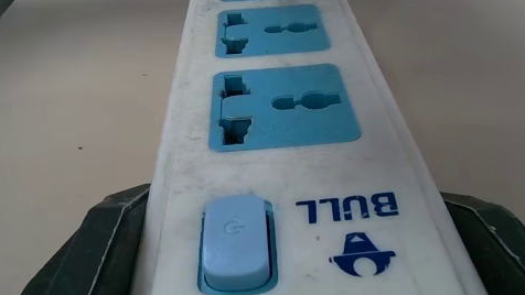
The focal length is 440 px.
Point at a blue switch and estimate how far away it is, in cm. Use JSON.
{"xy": [236, 242], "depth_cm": 6.8}
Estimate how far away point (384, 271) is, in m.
0.065
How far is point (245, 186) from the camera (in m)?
0.079
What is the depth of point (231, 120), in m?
0.096
